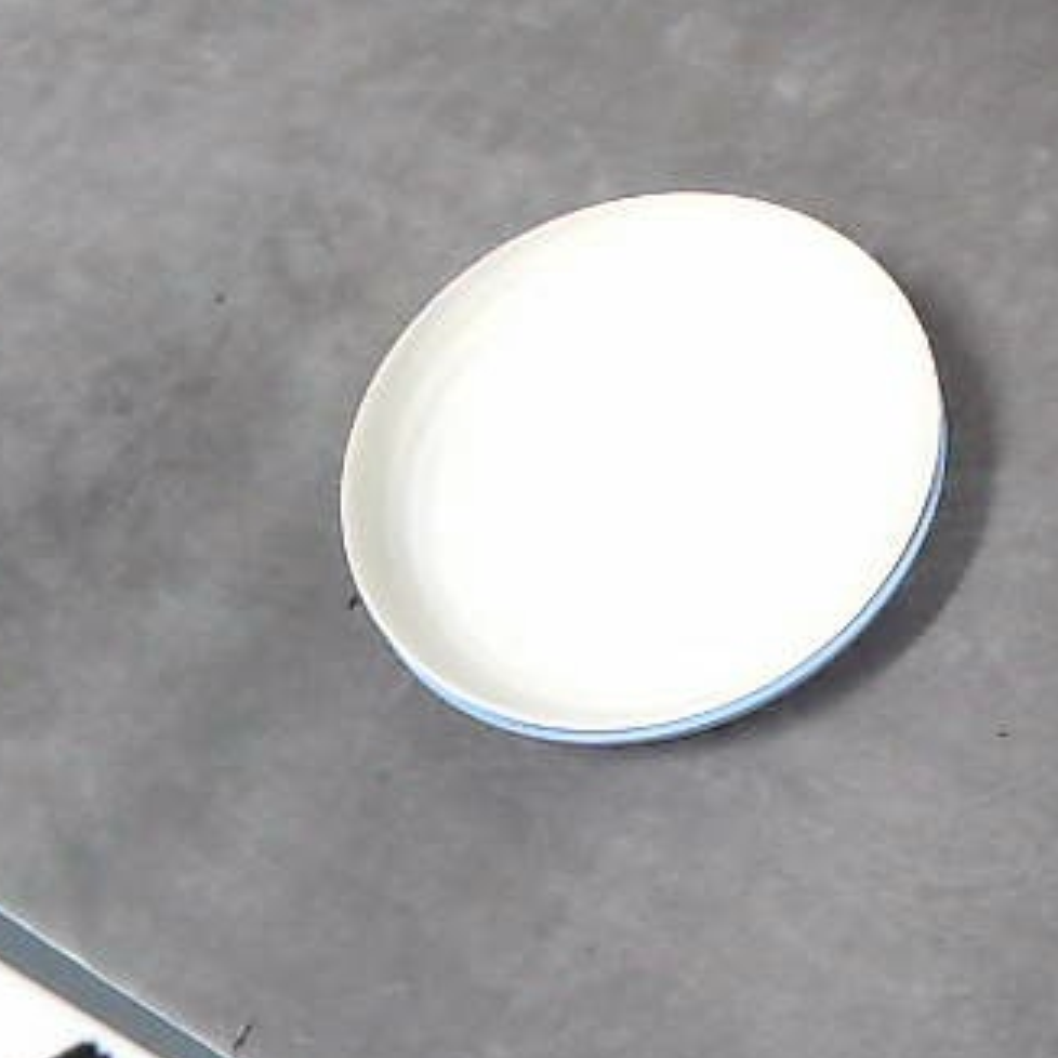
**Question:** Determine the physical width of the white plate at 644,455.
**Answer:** 20 centimetres

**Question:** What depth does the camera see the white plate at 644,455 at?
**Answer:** 51 centimetres

